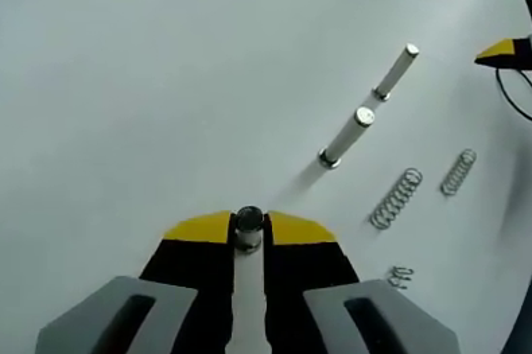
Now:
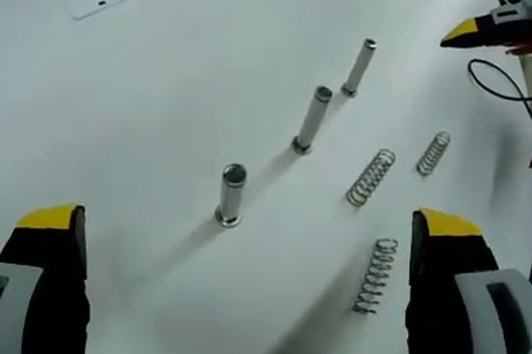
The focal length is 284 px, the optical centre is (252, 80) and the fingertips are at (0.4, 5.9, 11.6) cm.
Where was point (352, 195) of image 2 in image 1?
[376, 218]
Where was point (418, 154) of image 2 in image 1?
[442, 172]
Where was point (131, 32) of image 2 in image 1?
[141, 9]
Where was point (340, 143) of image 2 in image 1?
[366, 158]
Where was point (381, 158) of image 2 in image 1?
[408, 178]
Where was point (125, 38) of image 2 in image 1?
[135, 15]
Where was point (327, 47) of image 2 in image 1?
[355, 38]
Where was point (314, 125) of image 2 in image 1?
[346, 143]
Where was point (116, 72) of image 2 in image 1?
[124, 55]
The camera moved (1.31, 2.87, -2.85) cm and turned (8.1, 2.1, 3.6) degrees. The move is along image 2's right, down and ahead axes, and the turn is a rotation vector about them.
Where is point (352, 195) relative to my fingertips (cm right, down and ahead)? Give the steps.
In image 1: (376, 218)
Lens distortion: too large to triangulate
Depth ≈ 17.8 cm
Right of the camera ≈ 6.9 cm
Down from the camera ≈ 8.1 cm
From the fingertips = (right, down, depth) - fingertips = (6.9, 8.1, 17.8) - (0.4, 5.9, 11.6) = (6.5, 2.2, 6.2) cm
If I closed now, would that point be between the fingertips? no
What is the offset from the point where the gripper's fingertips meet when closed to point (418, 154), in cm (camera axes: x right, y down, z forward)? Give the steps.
In image 1: (442, 172)
Lens distortion: too large to triangulate
Depth ≈ 21.3 cm
Right of the camera ≈ 14.5 cm
Down from the camera ≈ 6.5 cm
From the fingertips = (right, down, depth) - fingertips = (14.5, 6.5, 21.3) - (0.4, 5.9, 11.6) = (14.1, 0.6, 9.7) cm
If I closed now, would that point be between the fingertips? no
